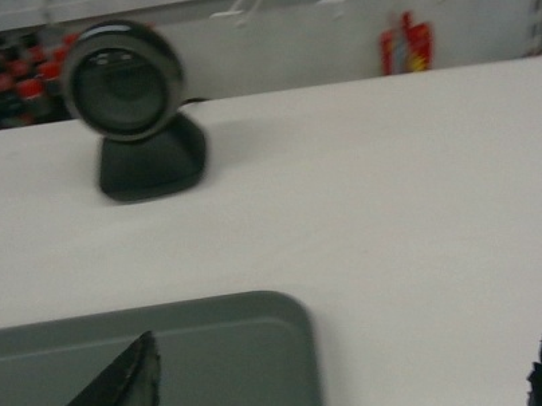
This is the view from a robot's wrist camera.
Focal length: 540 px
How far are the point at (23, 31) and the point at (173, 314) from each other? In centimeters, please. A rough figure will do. Estimated: 97 centimeters.
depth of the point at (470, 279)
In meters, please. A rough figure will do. 0.34 meters or so.
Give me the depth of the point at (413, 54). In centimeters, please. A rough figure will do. 107 centimeters, roughly.
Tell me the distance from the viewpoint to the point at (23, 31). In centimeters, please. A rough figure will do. Around 110 centimeters.
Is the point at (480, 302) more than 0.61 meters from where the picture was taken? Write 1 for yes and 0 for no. 0
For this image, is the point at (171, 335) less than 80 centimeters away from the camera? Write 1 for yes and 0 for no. 1
